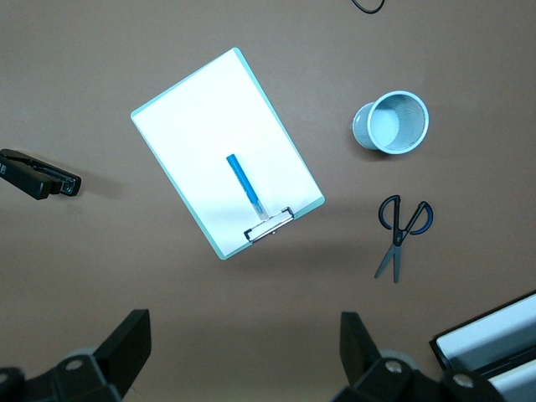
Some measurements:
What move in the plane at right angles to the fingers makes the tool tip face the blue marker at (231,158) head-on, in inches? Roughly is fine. 2 inches left; 3 inches up
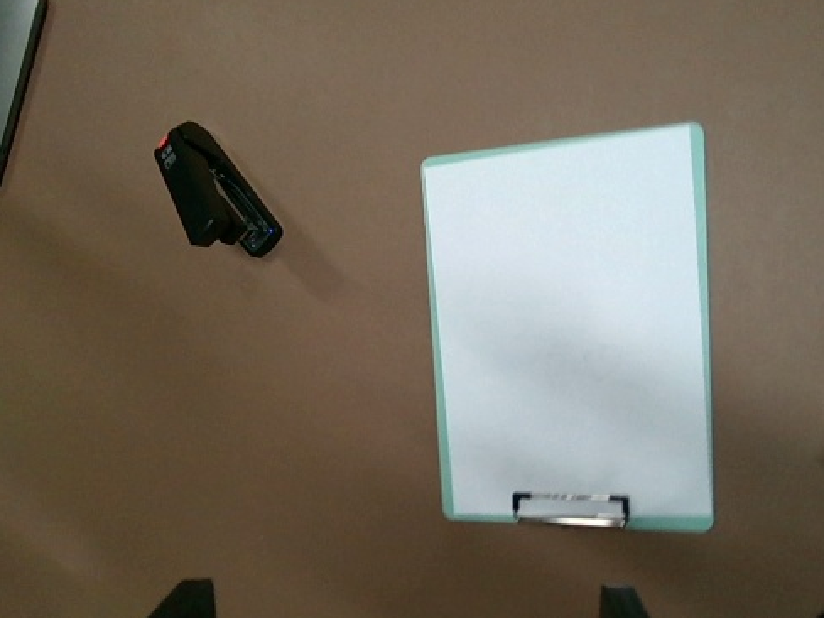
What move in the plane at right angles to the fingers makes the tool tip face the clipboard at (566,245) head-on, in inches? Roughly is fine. 4 inches right; 4 inches up
